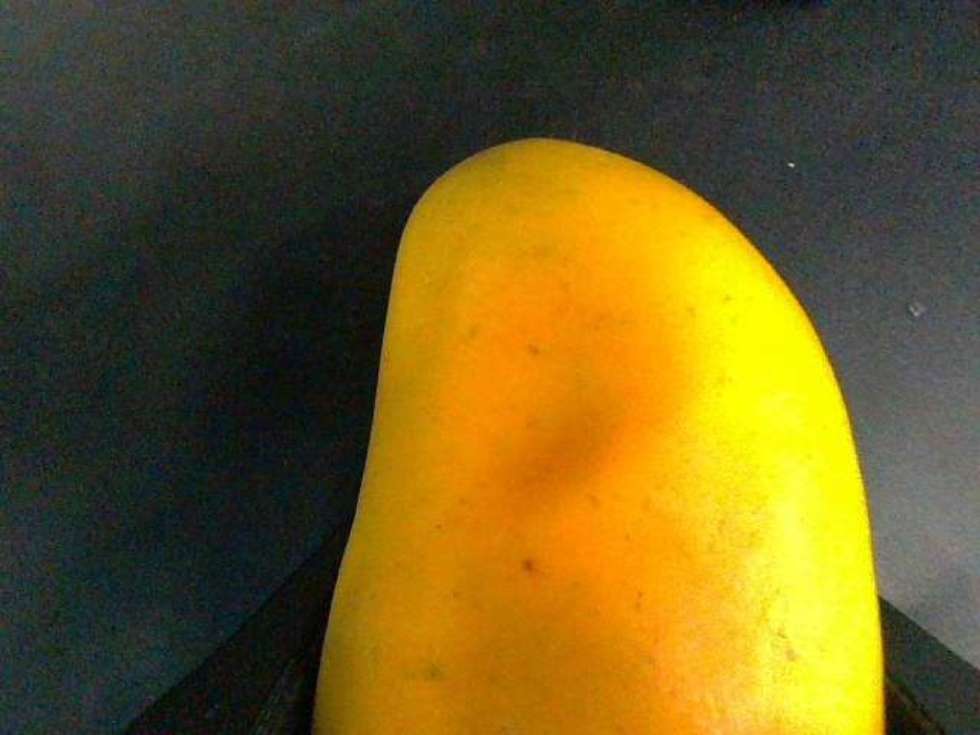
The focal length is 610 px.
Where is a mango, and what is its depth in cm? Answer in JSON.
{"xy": [611, 460], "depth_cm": 5.9}
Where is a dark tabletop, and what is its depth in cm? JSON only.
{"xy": [153, 230], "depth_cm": 12.1}
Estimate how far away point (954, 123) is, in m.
0.103
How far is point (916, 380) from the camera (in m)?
0.100
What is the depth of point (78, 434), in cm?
11.9
